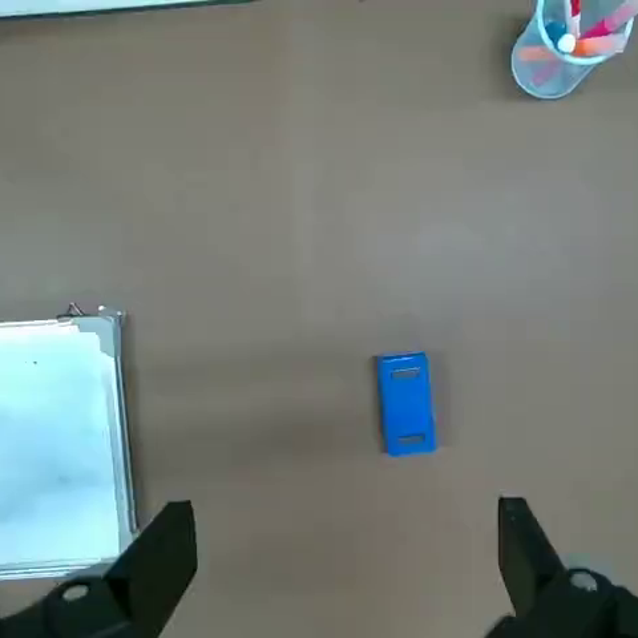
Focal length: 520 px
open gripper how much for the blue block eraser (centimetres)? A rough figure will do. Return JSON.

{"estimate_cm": 5}

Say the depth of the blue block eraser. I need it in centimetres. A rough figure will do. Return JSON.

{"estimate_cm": 55}

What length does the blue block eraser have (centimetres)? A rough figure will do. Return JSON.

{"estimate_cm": 11}

